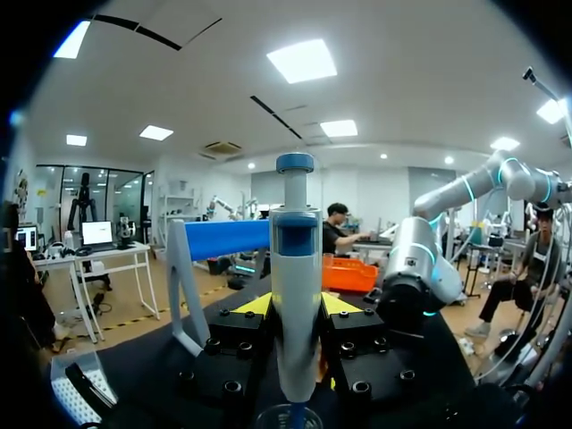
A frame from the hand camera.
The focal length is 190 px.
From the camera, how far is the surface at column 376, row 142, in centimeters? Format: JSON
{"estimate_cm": 352.1}

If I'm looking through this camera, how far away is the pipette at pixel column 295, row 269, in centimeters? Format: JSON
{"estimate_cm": 9.1}

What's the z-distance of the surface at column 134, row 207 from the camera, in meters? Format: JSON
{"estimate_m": 4.127}

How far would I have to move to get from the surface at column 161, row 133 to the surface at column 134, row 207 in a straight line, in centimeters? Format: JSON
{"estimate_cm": 290.9}

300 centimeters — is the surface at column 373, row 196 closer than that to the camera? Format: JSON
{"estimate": false}

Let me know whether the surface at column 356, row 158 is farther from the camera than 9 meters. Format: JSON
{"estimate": false}

